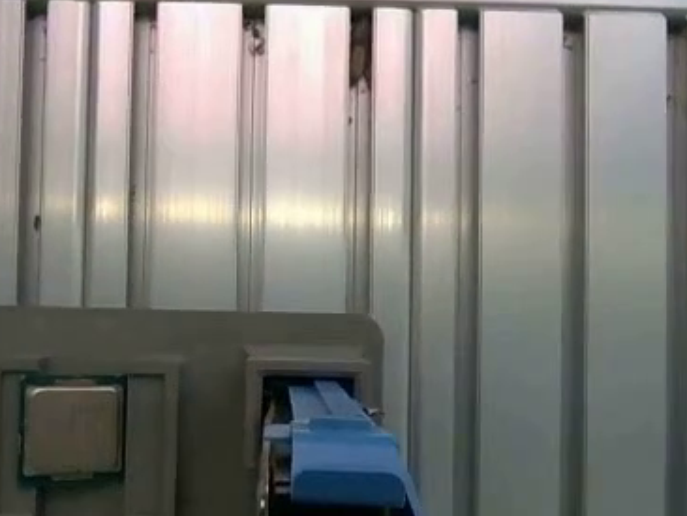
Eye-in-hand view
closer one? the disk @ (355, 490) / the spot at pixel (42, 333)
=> The disk @ (355, 490).
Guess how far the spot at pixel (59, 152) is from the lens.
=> About 0.269 m.
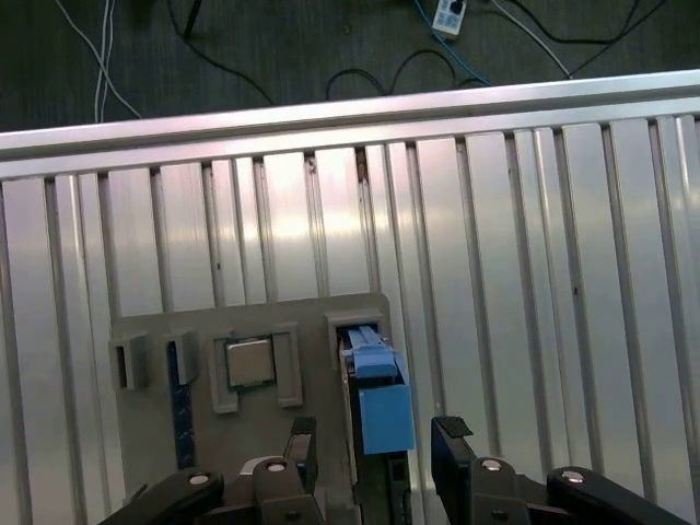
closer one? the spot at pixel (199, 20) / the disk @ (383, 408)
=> The disk @ (383, 408).
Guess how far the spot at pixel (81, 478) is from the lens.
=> About 0.325 m.
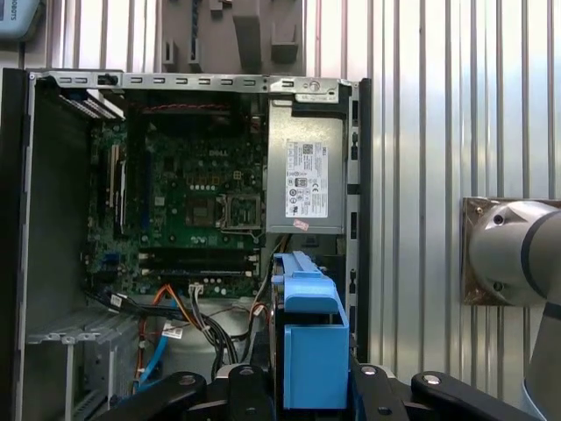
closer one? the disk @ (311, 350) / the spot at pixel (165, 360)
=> The disk @ (311, 350).
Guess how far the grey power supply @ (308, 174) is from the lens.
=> About 0.353 m.
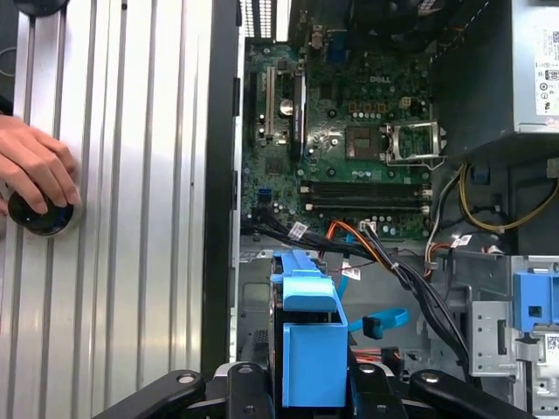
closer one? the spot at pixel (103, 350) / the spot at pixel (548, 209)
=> The spot at pixel (548, 209).
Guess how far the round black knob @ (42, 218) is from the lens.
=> About 0.395 m.
